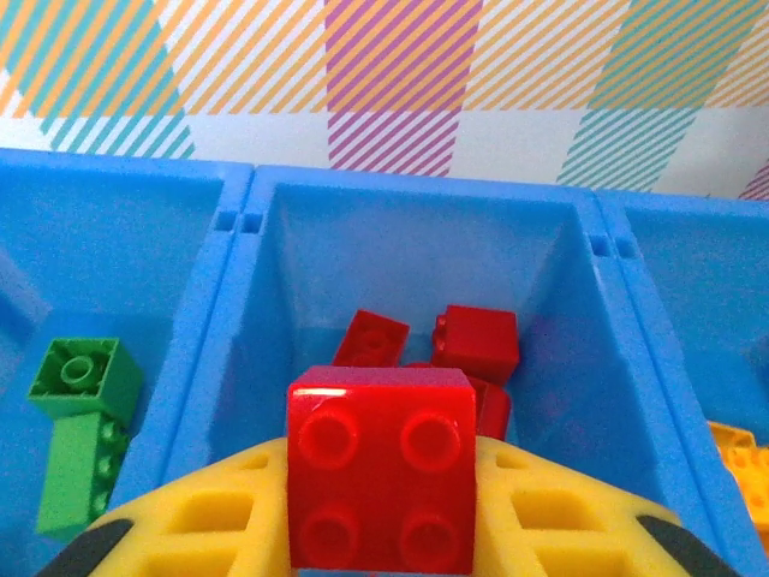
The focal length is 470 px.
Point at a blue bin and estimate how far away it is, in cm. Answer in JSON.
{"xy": [115, 245], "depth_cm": 22.8}
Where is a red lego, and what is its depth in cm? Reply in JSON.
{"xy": [382, 438], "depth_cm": 7.6}
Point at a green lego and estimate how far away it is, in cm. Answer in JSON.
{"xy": [87, 375], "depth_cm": 21.5}
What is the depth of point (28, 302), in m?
0.258
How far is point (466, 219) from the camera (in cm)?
21.5
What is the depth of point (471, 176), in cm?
35.4
